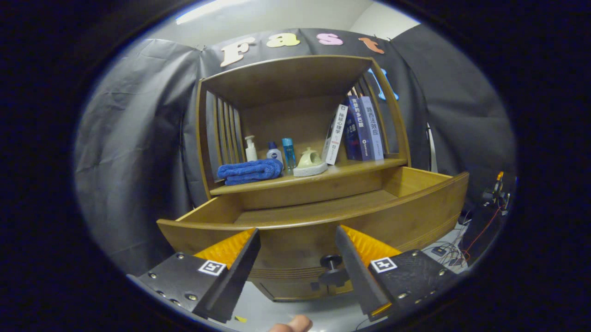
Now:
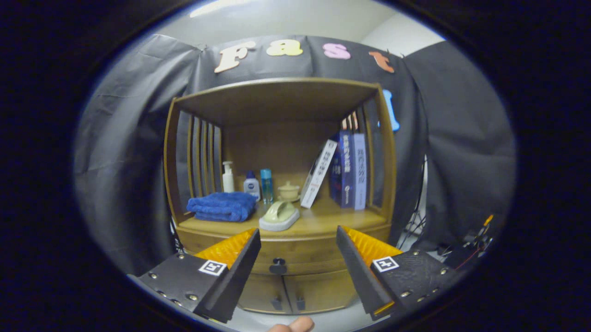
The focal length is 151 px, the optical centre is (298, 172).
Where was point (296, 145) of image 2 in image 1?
[310, 117]
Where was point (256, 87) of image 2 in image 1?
[274, 64]
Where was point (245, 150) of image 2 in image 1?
[263, 126]
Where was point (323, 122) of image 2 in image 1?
[330, 96]
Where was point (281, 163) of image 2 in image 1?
[299, 135]
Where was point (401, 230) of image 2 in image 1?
hidden
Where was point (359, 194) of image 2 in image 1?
[376, 145]
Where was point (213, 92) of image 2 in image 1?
[232, 72]
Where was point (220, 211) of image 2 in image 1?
[254, 169]
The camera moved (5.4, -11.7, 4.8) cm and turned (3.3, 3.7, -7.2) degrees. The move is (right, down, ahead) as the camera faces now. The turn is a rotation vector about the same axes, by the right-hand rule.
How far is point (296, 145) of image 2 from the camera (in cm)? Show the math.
Same point in image 1: (310, 117)
Lens distortion: too large to triangulate
Depth ~ 64.1 cm
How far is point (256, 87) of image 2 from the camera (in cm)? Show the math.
Same point in image 1: (274, 64)
Lens distortion: too large to triangulate
Depth ~ 30.5 cm
